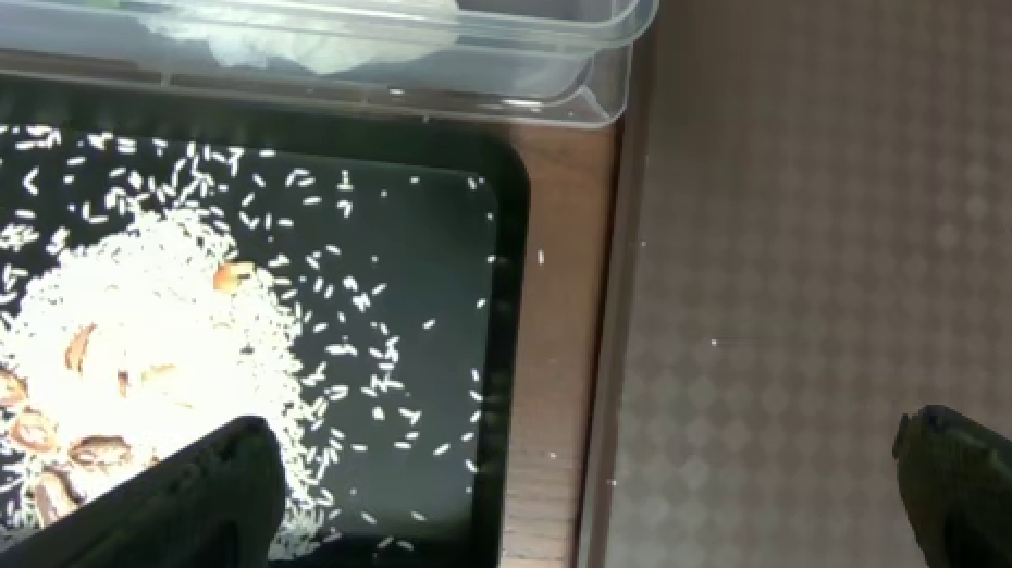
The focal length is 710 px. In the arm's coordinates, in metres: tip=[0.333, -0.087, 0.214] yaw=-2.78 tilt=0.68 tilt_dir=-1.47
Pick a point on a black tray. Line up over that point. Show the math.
Black tray: pixel (451, 216)
Where the gripper would land: (477, 371)
Offset right in the image ≈ -0.014 m
Offset up in the image ≈ 0.067 m
Image right, in the arm's axes = (cos(yaw), sin(yaw)) = (cos(-2.78), sin(-2.78)) = (-0.935, -0.354)
Image up, in the arm's axes = (-sin(yaw), cos(yaw)) = (0.354, -0.935)
Move = offset right × image right + offset up × image up = -0.014 × (-0.935, -0.354) + 0.067 × (0.354, -0.935) = (0.037, -0.058) m
Goal = tip + move = (0.333, -0.087) + (0.037, -0.058) = (0.370, -0.145) m
Distance to move = √(0.037² + (-0.058)²) = 0.069 m
Already lined up (within 0.02 m)? 0.069 ≥ 0.02, so no
